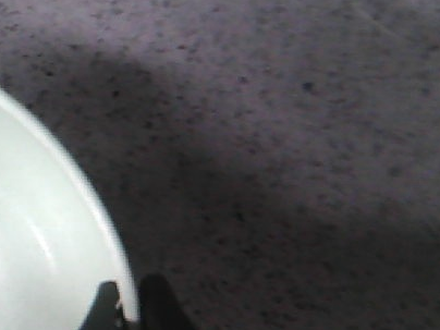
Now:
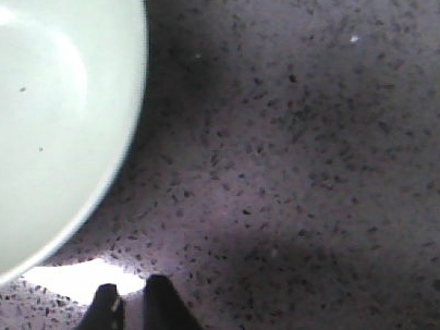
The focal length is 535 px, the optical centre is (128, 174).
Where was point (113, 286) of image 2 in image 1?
on the gripper
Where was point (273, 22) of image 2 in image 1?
[217, 162]
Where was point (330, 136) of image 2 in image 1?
[274, 276]
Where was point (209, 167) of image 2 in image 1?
hidden
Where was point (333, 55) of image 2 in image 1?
[275, 196]
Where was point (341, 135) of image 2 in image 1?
[284, 275]
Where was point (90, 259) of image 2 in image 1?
out of view
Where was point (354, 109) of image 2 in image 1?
[296, 249]
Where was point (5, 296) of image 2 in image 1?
out of view
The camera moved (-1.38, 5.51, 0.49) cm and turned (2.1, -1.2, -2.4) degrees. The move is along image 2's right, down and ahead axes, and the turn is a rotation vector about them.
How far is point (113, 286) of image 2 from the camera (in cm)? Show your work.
In image 1: it moves with the camera, so can't triangulate
Estimated depth ≈ 10.9 cm
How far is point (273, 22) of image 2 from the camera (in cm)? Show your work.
In image 1: (217, 162)
Lens distortion: small
Without the rotation = (217, 162) rotated by (-2.1, 1.2, 2.4) degrees = (229, 186)
Parallax in y = 186 - 22 = 164 px
Pixels from centre = 186 - 174 = 12 px
Depth = (focal length * move down - pixels from centre * move ahead) / parallax = (535 * 5.51 - 12 * 0.49) / 164 = (2947.85 - 5.88) / 164 = 2941.97 / 164 = 17.9 cm
